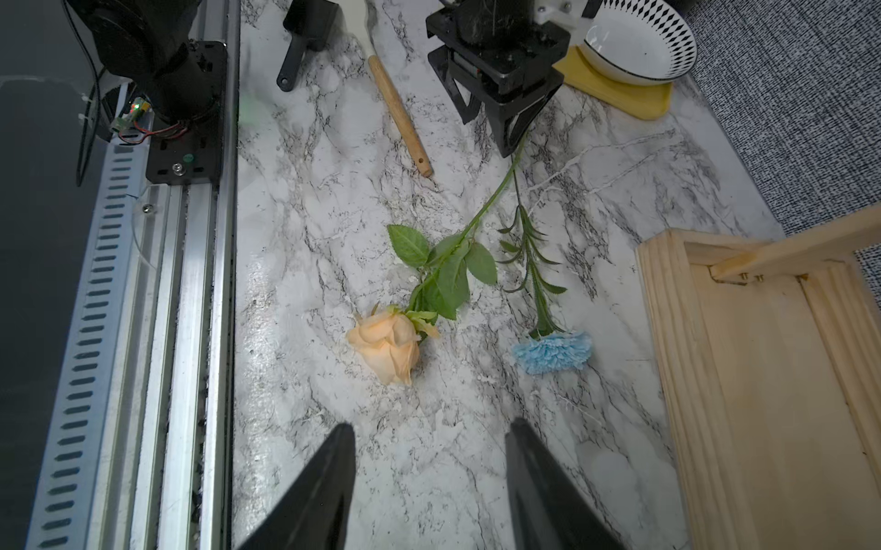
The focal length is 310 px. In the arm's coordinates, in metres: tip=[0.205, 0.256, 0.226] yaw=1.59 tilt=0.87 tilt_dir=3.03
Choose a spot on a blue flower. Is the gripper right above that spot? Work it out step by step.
Blue flower: pixel (553, 352)
Going straight down, the gripper lands at: (396, 418)
Error right in the picture ~ 0.138 m
Error up in the picture ~ 0.053 m
Picture right, in the arm's axes = (cos(yaw), sin(yaw)) = (cos(1.59), sin(1.59)) = (-0.019, 1.000)
Picture up, in the arm's axes = (-sin(yaw), cos(yaw)) = (-1.000, -0.019)
Move = error right * picture right + error up * picture up = 0.138 * (-0.019, 1.000) + 0.053 * (-1.000, -0.019) = (-0.056, 0.137) m
Target = tip + move = (0.205, 0.256) + (-0.056, 0.137) = (0.149, 0.393) m
Length of the move = sqrt((-0.056)**2 + 0.137**2) = 0.148 m
Lined up (within 0.02 m)? 0.148 >= 0.02, so no
